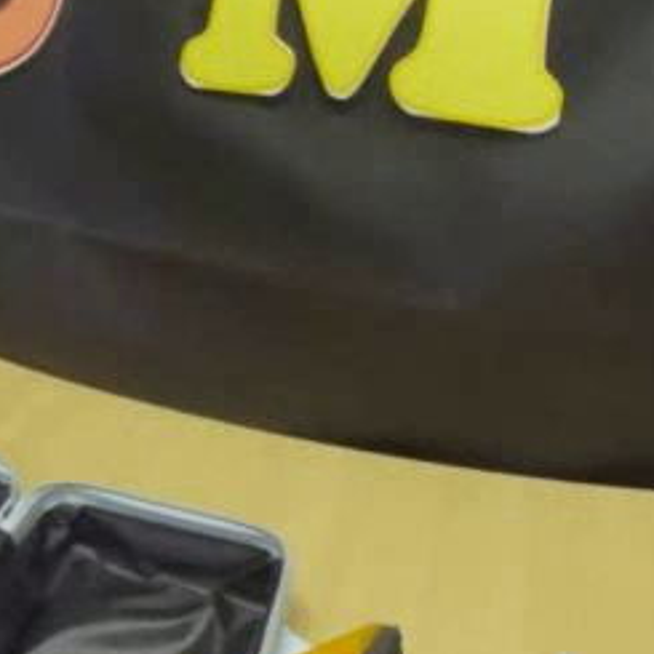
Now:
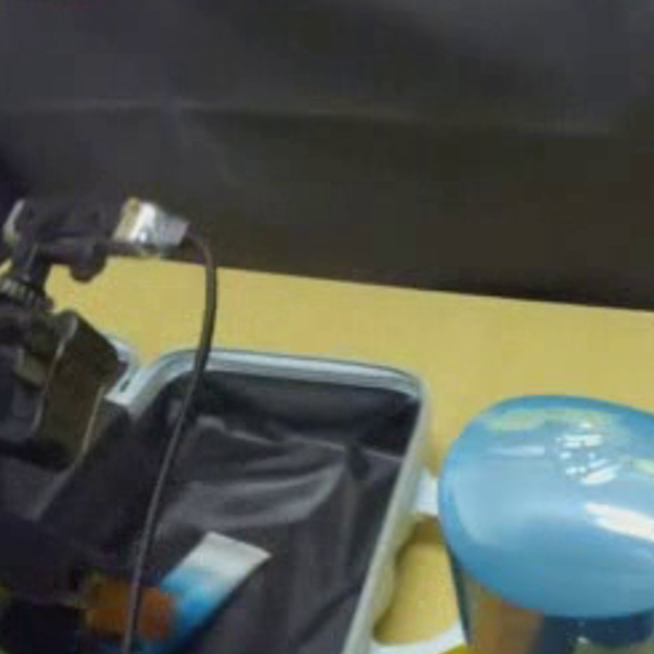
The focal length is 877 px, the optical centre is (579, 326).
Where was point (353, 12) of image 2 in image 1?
[236, 161]
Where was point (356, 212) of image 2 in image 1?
[221, 358]
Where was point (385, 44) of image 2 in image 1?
[264, 199]
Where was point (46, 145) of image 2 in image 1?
out of view
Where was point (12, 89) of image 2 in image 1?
out of view
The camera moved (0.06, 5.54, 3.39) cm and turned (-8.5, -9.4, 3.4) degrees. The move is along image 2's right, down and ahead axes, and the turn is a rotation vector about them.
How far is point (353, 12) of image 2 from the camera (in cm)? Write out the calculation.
Match in image 1: (236, 161)
Lens distortion: too large to triangulate
Estimated depth: about 73.8 cm
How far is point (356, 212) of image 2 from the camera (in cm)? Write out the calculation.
Match in image 1: (221, 358)
Lens distortion: too large to triangulate
Estimated depth: about 84.8 cm
